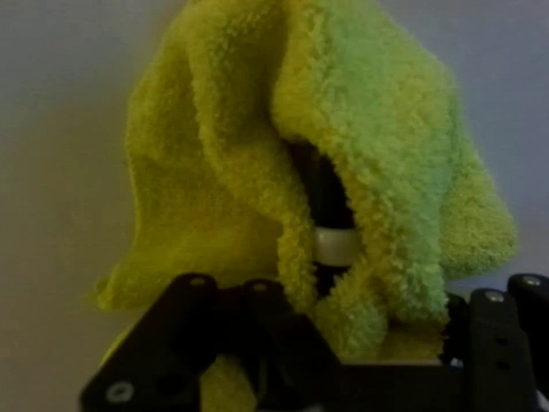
Between the point at (285, 57) and the point at (214, 186), the one that lies farther from the camera is the point at (214, 186).
Of the point at (314, 258) and the point at (493, 20), the lower depth value goes to the point at (314, 258).
The estimated distance from the point at (493, 20) to the point at (83, 119) is 7 in.
